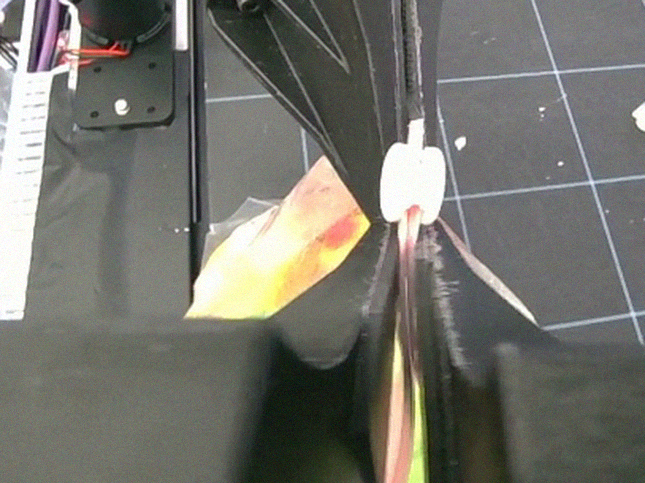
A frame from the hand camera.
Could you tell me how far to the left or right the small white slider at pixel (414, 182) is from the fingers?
Roughly 0.1 inches right for the small white slider at pixel (414, 182).
